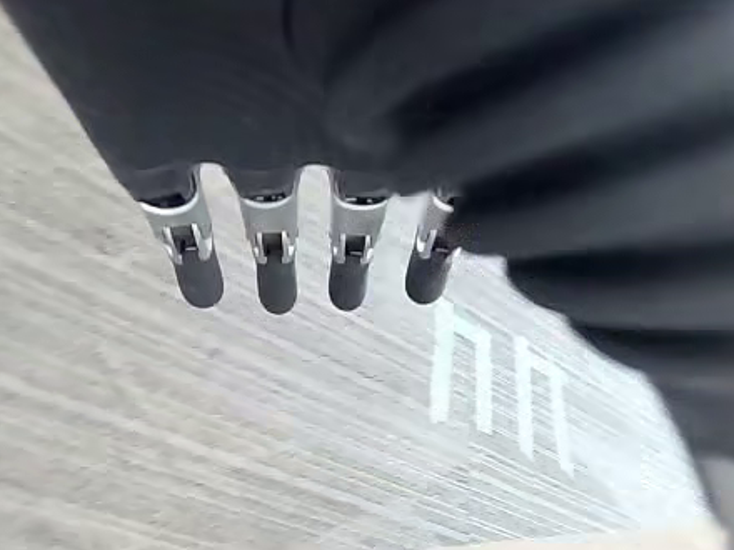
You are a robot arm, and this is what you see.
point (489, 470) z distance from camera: 32.4 inches
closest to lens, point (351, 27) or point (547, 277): point (351, 27)
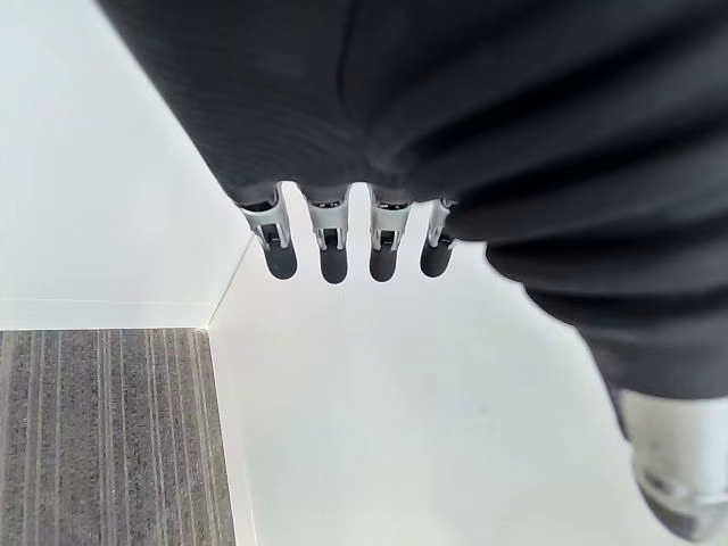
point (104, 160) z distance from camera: 13.6 inches
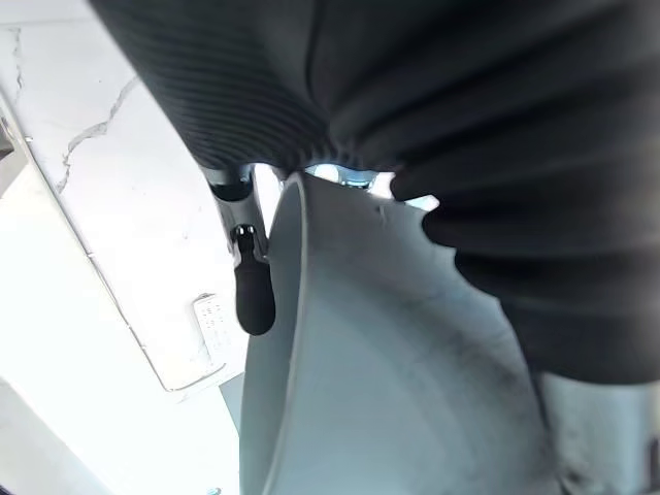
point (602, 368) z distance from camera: 2.4 inches
